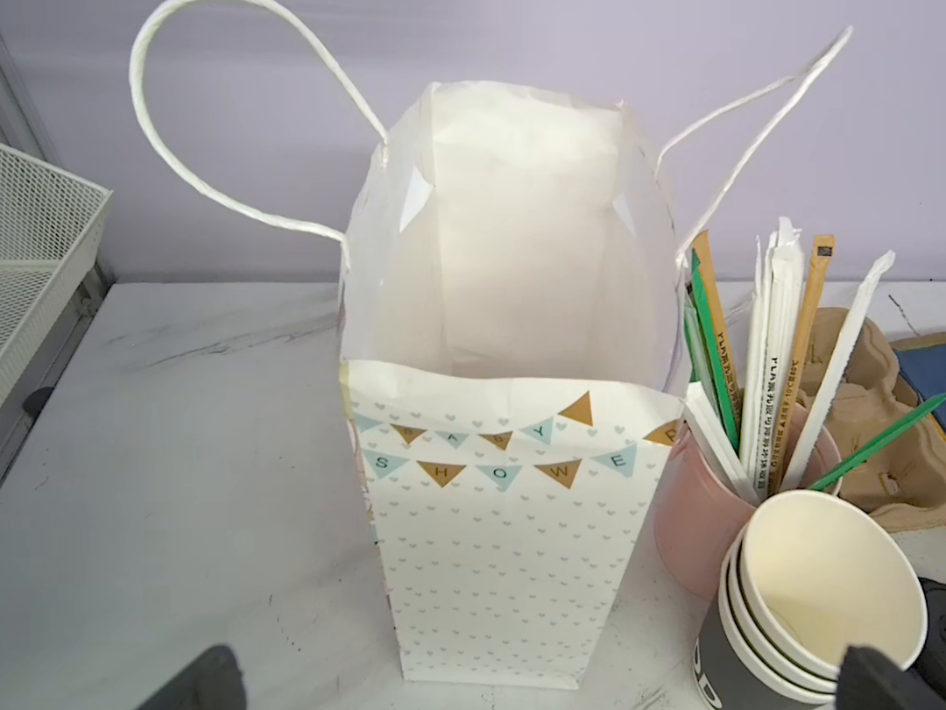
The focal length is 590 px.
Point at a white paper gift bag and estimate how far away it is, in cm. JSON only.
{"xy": [513, 250], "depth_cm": 40.0}
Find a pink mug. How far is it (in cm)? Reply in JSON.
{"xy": [700, 516], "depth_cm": 38.2}
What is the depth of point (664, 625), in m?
0.409
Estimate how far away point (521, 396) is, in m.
0.190
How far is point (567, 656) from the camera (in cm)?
33.4
